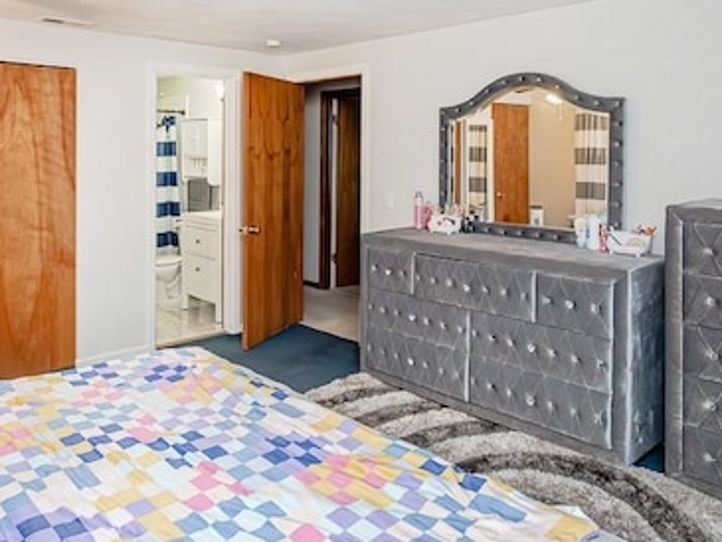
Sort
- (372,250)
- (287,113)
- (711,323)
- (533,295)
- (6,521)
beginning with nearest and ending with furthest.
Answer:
(6,521), (711,323), (533,295), (372,250), (287,113)

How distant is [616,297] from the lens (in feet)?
10.7

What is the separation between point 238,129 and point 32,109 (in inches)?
62.5

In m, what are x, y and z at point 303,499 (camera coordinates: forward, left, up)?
(1.70, 0.14, -0.55)

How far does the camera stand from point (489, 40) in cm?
432

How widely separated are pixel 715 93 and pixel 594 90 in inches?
24.8

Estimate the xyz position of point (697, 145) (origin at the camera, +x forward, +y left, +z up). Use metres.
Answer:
(3.53, -1.67, 0.63)

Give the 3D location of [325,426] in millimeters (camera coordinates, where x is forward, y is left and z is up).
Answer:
(2188, 114, -484)

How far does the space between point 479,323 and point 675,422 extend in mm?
1062

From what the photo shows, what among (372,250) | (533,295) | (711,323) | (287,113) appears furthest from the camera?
(287,113)

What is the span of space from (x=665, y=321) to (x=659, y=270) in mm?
322

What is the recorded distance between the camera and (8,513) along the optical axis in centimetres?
160

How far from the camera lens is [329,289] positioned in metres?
7.66

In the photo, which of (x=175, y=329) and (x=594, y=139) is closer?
(x=594, y=139)

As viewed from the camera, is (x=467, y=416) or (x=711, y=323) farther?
(x=467, y=416)

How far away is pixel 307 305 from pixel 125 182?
8.19ft

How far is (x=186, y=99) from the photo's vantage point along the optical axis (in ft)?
23.5

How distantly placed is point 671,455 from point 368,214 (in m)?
2.74

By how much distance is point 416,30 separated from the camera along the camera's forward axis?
4.66m

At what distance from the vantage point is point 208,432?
6.86 ft

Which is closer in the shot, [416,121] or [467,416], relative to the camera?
[467,416]

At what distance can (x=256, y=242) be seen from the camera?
5.39 meters

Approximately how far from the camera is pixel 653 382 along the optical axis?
135 inches
